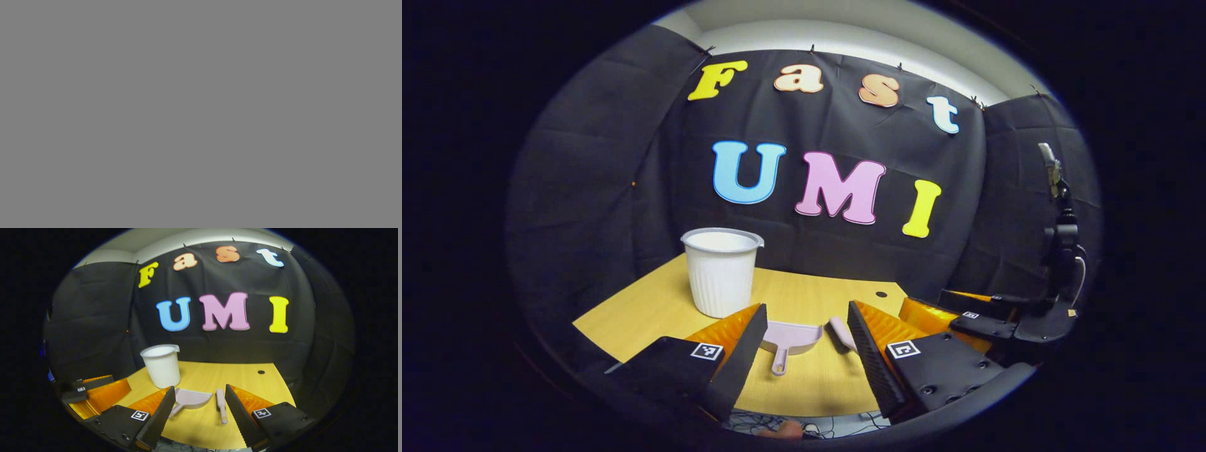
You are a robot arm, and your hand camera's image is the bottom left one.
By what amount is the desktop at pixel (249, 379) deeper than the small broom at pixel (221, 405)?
about 20.1 cm
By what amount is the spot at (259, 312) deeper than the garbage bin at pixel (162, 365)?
about 7.9 cm
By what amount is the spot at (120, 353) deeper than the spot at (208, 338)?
about 13.1 cm
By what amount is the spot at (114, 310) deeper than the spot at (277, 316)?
about 23.9 cm
